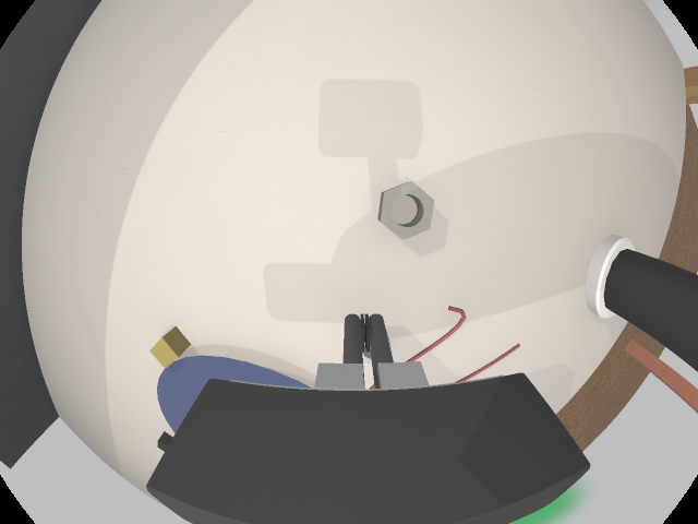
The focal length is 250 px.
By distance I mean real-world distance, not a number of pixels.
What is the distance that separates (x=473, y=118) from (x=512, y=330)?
0.587 ft

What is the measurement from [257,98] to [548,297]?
0.955ft

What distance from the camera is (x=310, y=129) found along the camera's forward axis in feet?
0.507

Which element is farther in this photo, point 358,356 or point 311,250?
point 311,250

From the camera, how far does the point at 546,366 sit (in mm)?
202

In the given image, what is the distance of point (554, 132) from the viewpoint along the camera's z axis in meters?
0.145

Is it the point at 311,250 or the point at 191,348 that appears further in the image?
the point at 191,348

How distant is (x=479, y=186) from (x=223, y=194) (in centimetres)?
18.6

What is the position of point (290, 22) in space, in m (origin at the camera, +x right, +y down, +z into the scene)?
(-0.045, -0.184, 0.130)

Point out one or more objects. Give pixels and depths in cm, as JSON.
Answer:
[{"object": "block", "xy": [170, 347], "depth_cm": 17.6}, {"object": "nut", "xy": [420, 215], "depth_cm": 15.7}]

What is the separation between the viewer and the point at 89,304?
7.78 inches

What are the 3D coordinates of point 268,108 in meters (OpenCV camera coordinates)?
(-0.056, -0.108, 0.150)

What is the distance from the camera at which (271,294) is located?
185 mm

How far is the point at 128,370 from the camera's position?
21.9 centimetres

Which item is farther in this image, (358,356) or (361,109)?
(361,109)

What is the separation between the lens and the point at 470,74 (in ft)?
0.456

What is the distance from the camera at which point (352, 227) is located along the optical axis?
0.561 ft

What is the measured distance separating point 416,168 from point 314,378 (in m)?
0.186
